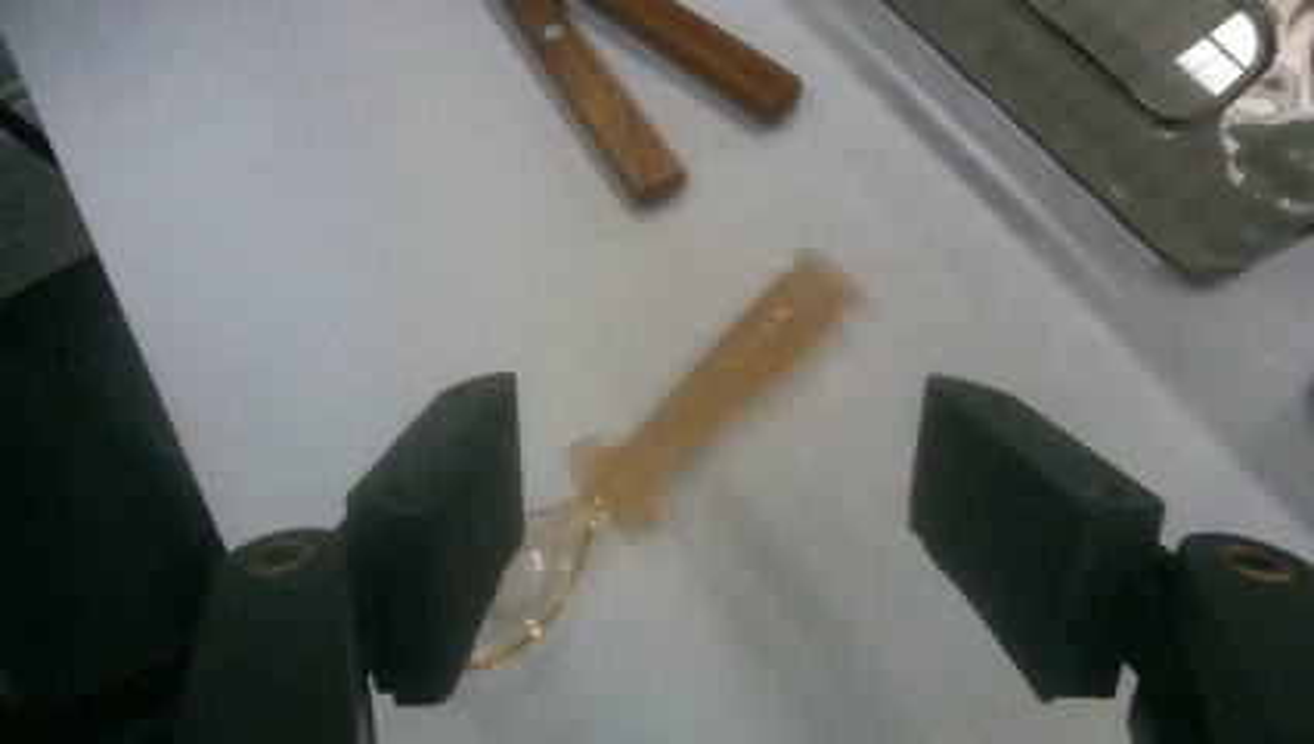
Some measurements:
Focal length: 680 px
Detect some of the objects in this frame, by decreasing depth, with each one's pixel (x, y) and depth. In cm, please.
- spoon with tan handle: [807, 302], 16.2 cm
- clear gray plastic tray: [1191, 122], 14.9 cm

